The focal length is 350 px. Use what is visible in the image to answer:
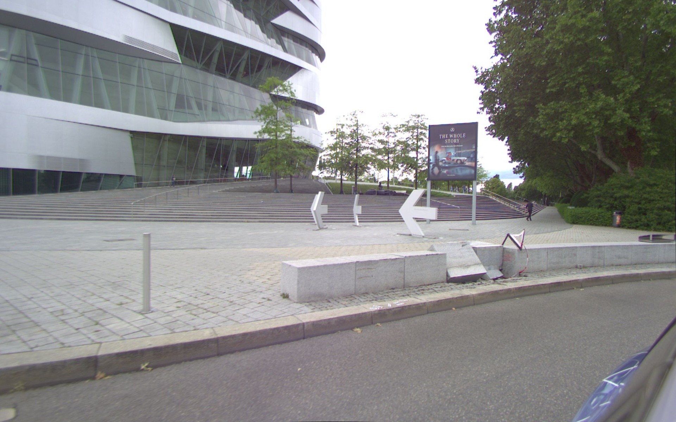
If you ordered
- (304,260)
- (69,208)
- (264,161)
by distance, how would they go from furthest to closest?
(264,161), (69,208), (304,260)

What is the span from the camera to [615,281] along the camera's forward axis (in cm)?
736

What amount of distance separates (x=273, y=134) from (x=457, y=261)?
117ft

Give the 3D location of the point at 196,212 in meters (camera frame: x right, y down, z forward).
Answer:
(-9.63, 0.35, 24.65)

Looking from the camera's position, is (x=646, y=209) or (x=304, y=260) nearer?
(x=304, y=260)

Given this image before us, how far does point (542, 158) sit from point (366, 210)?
81.5 feet

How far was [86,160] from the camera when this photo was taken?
1669 inches

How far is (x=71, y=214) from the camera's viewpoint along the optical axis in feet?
73.5

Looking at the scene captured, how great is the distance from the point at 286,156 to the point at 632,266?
34484 millimetres

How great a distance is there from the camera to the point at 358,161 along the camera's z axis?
1515 inches

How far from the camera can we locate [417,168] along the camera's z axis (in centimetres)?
4526

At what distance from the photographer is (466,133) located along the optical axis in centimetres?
2249

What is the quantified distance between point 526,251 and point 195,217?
20188 mm

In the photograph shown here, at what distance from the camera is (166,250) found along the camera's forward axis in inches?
339

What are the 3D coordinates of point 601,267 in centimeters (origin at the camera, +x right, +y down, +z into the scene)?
(612, 133, 799)

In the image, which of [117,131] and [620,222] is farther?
[117,131]

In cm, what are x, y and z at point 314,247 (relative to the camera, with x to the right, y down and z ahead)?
(-53, 106, 965)

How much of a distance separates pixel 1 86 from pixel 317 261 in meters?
5.50

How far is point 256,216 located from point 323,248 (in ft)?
49.3

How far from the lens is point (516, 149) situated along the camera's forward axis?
1387 inches

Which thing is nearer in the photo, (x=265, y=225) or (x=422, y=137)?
(x=265, y=225)

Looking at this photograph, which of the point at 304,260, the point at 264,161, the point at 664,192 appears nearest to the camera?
the point at 304,260

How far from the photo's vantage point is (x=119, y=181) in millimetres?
45891
